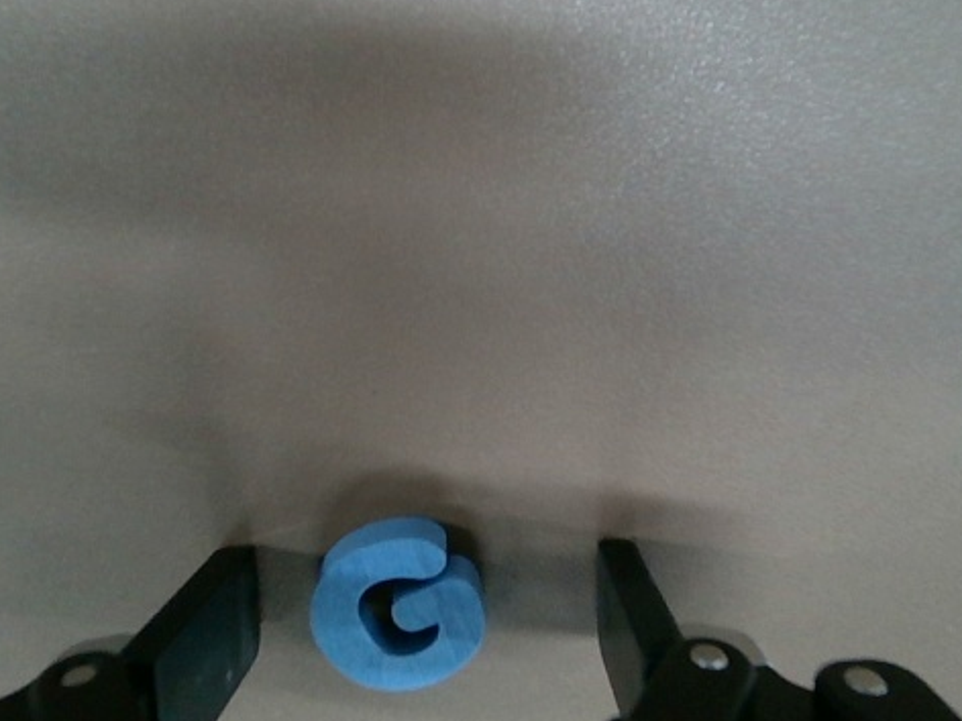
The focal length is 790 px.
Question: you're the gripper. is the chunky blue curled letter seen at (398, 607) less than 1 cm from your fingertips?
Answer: No

